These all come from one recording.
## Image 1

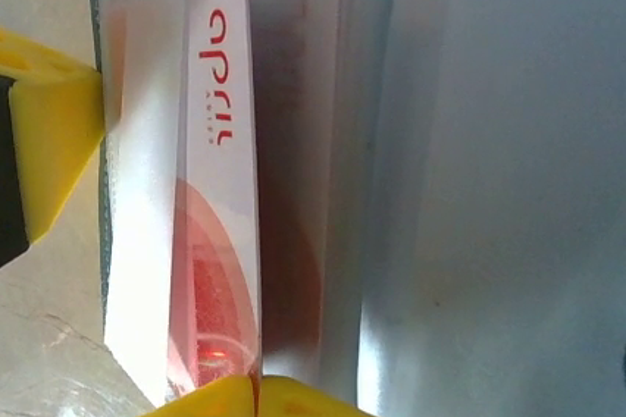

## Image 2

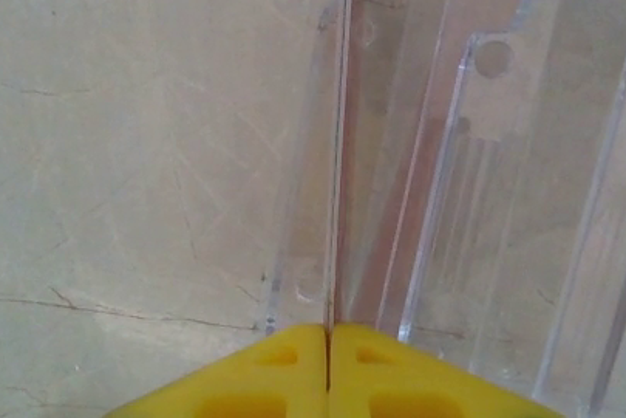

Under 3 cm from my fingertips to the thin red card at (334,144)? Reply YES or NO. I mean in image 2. NO
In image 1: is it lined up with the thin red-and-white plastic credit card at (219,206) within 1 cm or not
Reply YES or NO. NO
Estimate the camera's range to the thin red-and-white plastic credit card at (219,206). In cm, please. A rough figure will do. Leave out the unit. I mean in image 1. 10
